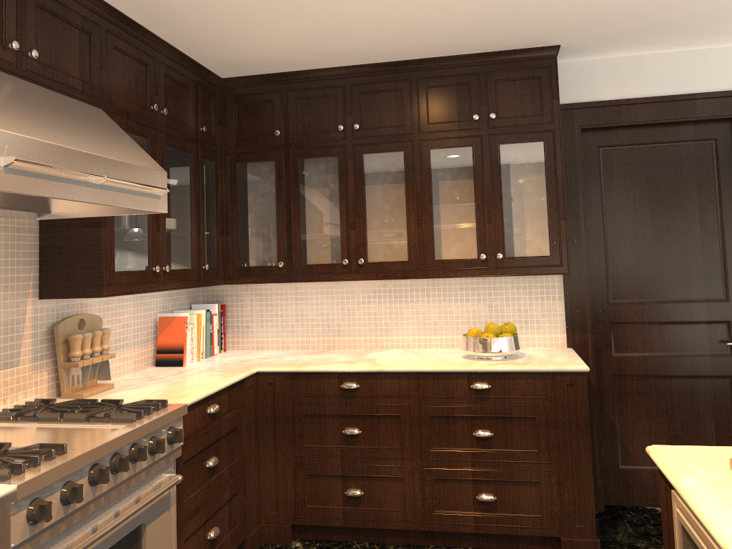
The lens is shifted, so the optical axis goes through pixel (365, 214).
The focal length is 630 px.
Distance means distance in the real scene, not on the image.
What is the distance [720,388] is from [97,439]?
10.7 ft

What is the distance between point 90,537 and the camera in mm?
1892

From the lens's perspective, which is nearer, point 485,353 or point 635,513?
point 485,353

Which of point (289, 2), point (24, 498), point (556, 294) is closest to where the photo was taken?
point (24, 498)

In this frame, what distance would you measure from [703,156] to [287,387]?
8.85 ft

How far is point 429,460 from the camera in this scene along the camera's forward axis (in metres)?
3.17

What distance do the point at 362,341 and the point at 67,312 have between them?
1722mm

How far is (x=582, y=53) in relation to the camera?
363 centimetres

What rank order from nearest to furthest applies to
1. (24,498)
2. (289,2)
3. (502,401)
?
(24,498) < (289,2) < (502,401)

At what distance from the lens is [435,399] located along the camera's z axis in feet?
10.4

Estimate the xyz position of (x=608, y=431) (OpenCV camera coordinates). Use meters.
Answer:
(1.40, 1.25, 3.65)

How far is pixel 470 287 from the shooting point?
378 centimetres

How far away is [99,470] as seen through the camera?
1912mm

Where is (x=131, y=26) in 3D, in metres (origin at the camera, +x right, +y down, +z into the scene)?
(-1.08, -0.87, 2.91)

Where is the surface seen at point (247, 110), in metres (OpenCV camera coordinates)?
(-0.72, -0.63, 3.82)

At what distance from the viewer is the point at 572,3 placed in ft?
9.51

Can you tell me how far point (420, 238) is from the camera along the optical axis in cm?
356

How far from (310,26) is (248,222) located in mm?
1276

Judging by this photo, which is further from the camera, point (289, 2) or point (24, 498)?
point (289, 2)

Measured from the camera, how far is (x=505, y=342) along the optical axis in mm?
3253

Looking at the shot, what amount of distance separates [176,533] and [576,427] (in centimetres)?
186

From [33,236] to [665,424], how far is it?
11.3 feet
